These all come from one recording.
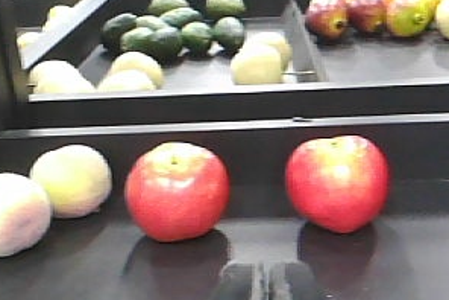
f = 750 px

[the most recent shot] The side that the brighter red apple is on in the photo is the right.
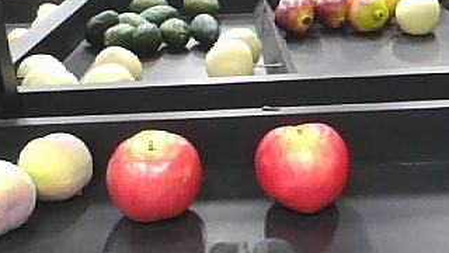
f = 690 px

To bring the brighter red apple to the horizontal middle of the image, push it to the right.
